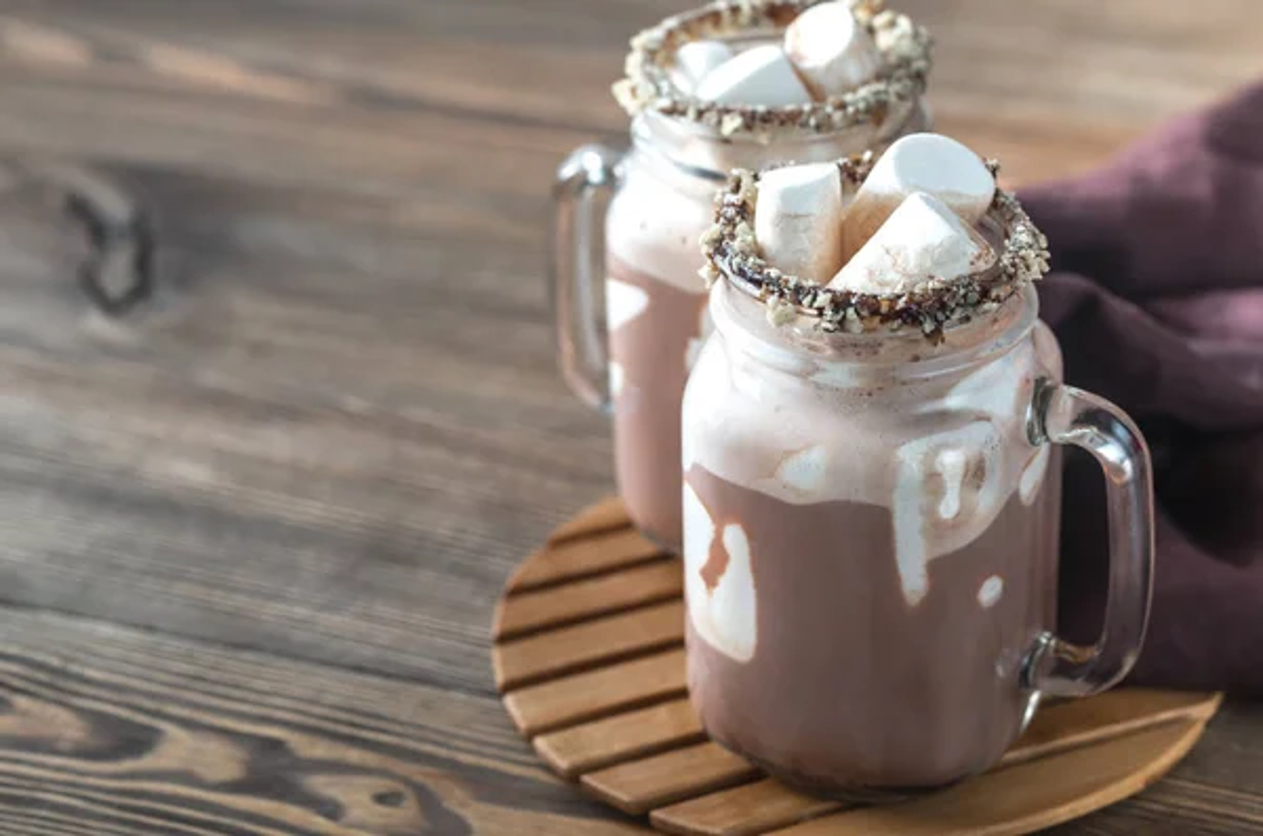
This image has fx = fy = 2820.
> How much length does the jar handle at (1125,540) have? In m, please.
0.066
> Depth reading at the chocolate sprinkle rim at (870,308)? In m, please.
0.580
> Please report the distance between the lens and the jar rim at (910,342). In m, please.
0.594
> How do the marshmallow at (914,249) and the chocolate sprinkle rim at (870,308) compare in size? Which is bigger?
chocolate sprinkle rim
